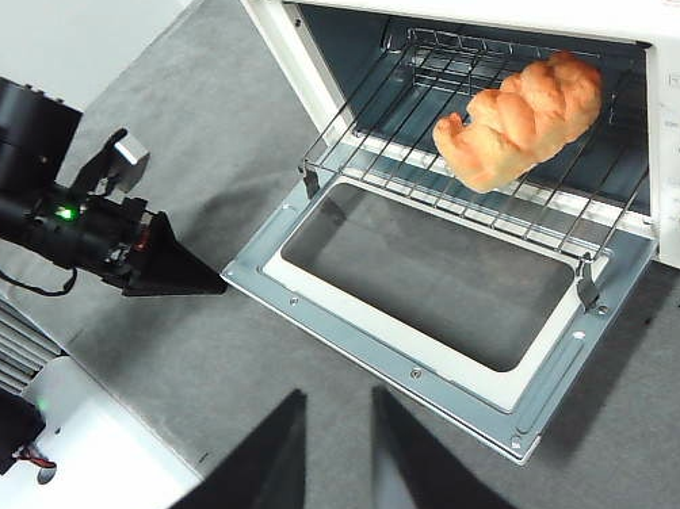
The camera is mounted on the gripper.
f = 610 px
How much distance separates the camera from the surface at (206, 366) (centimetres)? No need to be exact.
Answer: The depth is 52 cm.
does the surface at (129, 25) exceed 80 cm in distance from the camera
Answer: yes
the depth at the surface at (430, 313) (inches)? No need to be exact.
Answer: The camera is 18 in from the surface at (430, 313).
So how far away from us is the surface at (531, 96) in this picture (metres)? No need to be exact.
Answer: Estimated at 0.38 m.
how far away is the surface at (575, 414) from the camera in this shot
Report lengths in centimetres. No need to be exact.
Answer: Roughly 38 cm from the viewpoint.
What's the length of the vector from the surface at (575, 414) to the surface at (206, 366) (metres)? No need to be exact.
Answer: Best guess: 0.30 m.
